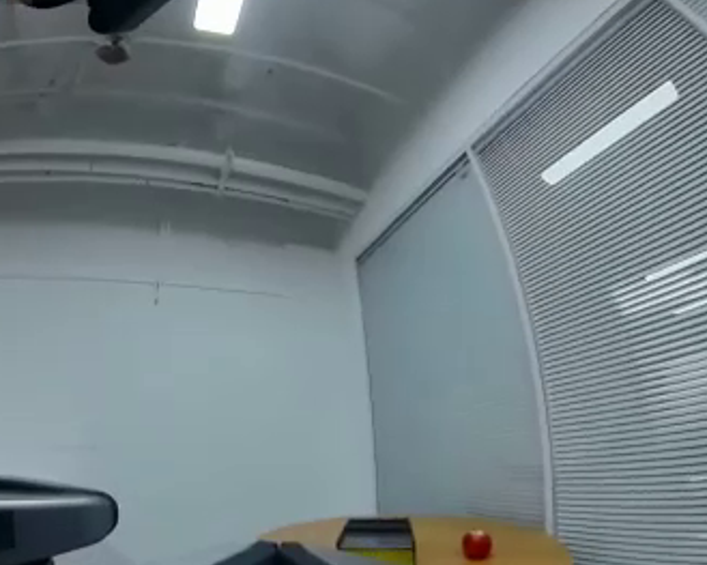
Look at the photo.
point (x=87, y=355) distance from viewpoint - 5 feet.
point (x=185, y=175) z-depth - 7 feet.
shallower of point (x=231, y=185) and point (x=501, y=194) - Point (x=501, y=194).
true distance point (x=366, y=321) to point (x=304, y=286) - 2 feet.
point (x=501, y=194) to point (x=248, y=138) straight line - 6 feet.
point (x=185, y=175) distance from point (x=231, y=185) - 1 foot.
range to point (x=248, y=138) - 9 feet.
